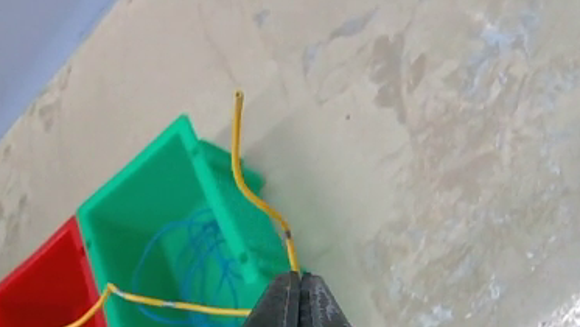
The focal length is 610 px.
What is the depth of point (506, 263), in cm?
36.4
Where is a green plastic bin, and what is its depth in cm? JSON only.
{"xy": [178, 178], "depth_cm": 46.6}
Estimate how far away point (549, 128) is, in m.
0.369
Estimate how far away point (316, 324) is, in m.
0.108
